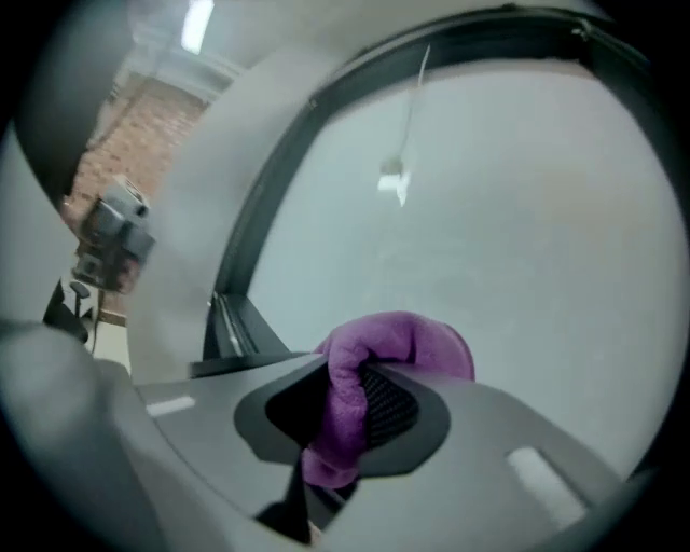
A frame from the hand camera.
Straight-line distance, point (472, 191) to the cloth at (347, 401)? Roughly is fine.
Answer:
0.22 m.
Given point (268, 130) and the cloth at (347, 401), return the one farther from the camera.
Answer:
Point (268, 130).
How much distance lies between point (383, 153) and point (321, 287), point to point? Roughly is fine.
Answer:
0.25 m.
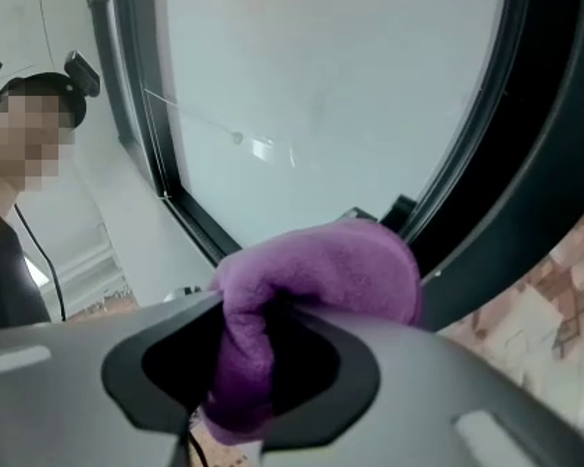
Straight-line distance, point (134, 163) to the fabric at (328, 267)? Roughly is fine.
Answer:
1.35 m.
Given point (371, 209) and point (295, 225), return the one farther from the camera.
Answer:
Point (295, 225).
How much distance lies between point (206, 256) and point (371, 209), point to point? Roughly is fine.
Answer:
0.58 m.
